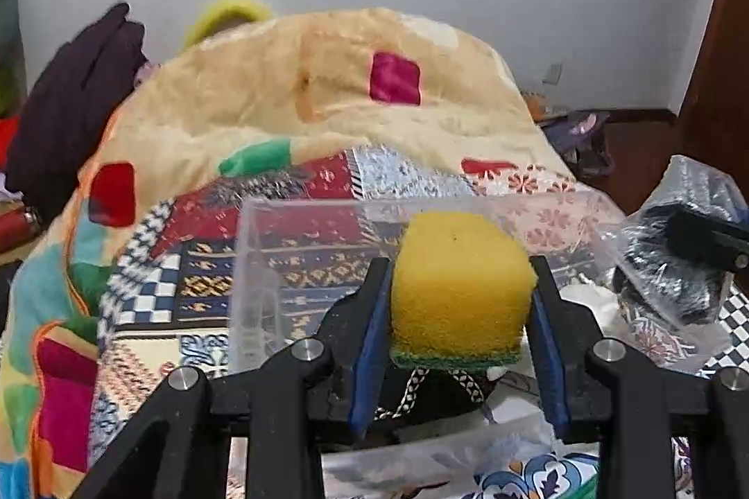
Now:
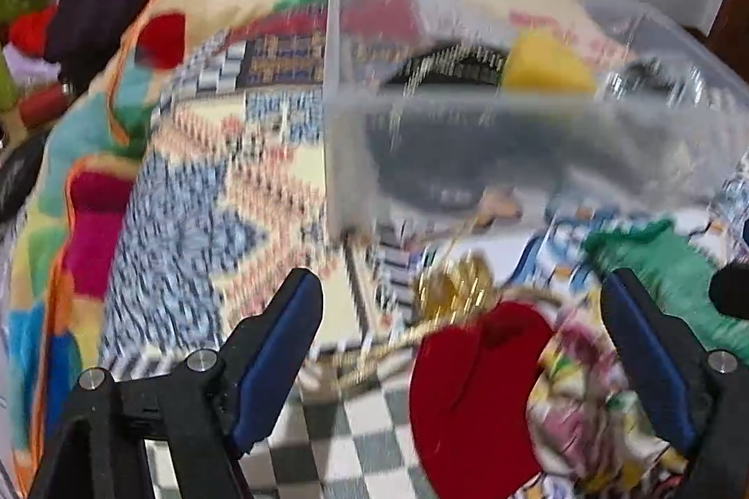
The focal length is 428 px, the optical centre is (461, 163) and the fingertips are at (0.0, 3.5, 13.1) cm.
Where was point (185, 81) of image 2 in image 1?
[125, 298]
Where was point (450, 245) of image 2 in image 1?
out of view
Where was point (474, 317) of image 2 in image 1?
out of view
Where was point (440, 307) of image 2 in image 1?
out of view
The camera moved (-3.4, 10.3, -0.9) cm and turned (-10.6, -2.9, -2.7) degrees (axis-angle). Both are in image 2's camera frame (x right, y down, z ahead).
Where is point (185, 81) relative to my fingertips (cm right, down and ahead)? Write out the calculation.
Same point in image 1: (125, 298)
Lens distortion: too large to triangulate
Estimated depth ≈ 25.4 cm
Right of the camera ≈ -19.7 cm
Down from the camera ≈ -5.8 cm
Offset = (right, down, depth) − fingertips = (-19.7, -5.8, 25.4) − (0.0, 3.5, 13.1) = (-19.7, -9.3, 12.3) cm
Would closing now pinch that exact spot? no
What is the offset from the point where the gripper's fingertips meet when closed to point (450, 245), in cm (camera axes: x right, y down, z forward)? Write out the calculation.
Same point in image 1: out of view, so can't triangulate
Estimated depth ≈ 19.6 cm
Right of the camera = (x − centre x) × depth ÷ focal length = (450 − 461) × 19.6 ÷ 428 = -0.5 cm
Down from the camera = (y − centre y) × depth ÷ focal length = (245 − 163) × 19.6 ÷ 428 = 3.8 cm
Offset = (right, down, depth) − fingertips = (-0.5, 3.8, 19.6) − (0.0, 3.5, 13.1) = (-0.5, 0.3, 6.5) cm
Would closing now pinch that exact spot? no
